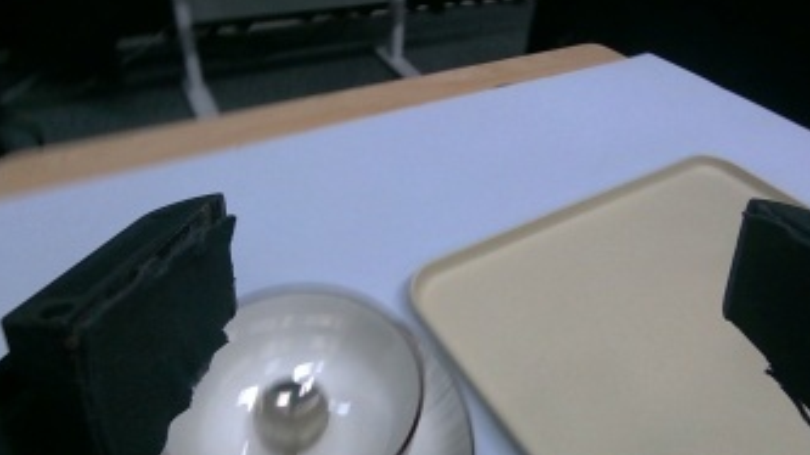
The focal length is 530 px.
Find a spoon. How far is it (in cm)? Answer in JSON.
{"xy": [293, 414], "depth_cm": 25.5}
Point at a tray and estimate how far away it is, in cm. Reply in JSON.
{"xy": [567, 310], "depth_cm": 37.0}
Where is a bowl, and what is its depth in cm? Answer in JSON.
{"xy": [315, 339], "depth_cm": 27.4}
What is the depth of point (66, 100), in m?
1.73
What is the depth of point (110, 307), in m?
0.06
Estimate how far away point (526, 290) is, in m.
0.38
